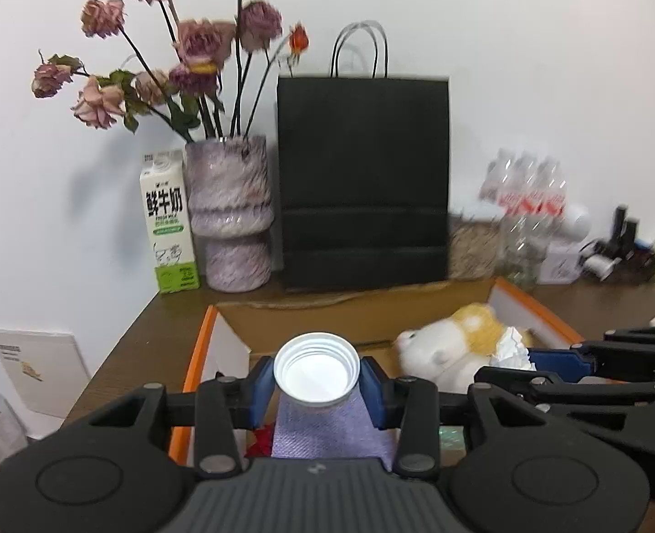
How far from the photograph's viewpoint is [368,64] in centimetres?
51.4

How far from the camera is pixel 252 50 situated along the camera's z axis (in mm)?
358

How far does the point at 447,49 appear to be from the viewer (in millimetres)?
503

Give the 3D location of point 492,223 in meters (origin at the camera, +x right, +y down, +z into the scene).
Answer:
(0.272, -0.073, 0.513)

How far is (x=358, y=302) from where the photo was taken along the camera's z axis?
0.357 meters

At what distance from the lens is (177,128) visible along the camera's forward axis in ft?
1.397

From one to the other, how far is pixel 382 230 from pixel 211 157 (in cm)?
27.1

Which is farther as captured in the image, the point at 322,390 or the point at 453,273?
the point at 453,273

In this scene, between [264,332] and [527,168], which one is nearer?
[264,332]

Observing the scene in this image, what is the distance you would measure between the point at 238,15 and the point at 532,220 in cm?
59.2

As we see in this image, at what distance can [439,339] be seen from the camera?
1.000 ft

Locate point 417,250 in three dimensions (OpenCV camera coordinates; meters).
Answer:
(0.139, -0.026, 0.517)

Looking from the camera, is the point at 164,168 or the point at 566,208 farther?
the point at 566,208

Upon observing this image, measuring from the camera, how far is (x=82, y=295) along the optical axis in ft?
2.093

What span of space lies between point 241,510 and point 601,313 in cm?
58.6

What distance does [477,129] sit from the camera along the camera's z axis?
0.560 meters

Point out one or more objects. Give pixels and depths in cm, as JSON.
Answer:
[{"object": "white ribbed cap", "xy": [317, 372], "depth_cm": 14.3}]

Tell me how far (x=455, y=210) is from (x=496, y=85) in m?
0.290
